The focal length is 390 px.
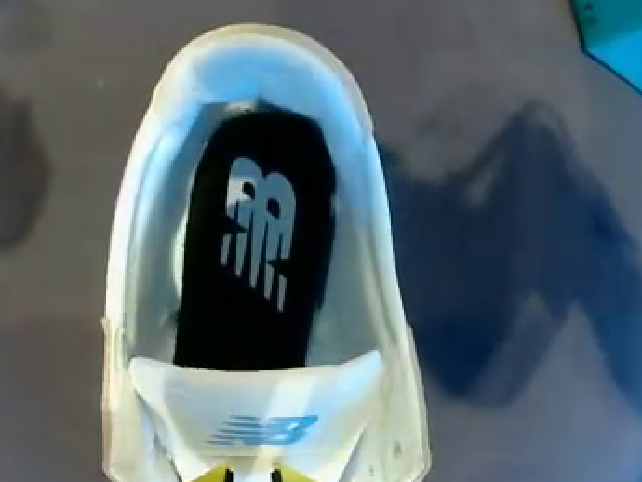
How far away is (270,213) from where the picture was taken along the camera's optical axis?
0.153 meters

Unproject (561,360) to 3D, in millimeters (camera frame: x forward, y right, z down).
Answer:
(236, 177, 73)

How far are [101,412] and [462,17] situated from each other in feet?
1.076

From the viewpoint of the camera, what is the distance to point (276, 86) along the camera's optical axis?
0.292 feet

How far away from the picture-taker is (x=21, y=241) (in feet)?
0.557

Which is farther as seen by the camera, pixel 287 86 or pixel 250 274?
pixel 250 274

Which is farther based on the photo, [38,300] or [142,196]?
[38,300]

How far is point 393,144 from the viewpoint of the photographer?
8.12 inches

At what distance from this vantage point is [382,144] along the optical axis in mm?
205

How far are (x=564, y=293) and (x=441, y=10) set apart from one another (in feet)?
0.649

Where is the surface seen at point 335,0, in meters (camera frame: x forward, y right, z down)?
(0.199, 0.015, -0.142)

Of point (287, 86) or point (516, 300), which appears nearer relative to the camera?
point (287, 86)

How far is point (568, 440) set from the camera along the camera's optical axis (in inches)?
9.61

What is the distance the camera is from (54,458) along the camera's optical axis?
0.173 meters

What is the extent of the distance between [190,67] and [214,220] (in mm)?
80

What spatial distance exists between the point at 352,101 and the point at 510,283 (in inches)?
7.07

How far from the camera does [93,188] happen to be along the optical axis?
17.8cm
